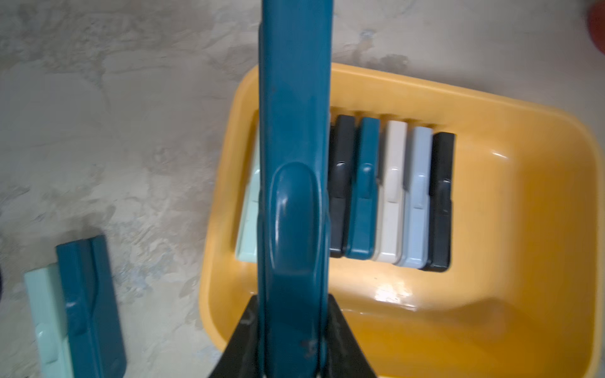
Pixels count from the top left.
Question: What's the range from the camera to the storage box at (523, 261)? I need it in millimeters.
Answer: 246 mm, roughly.

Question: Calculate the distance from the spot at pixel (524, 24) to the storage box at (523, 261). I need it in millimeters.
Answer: Roughly 286 mm in a straight line.

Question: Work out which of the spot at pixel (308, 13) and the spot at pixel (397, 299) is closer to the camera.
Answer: The spot at pixel (308, 13) is closer.

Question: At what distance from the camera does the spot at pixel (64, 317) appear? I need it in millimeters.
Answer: Somewhere near 199 mm.

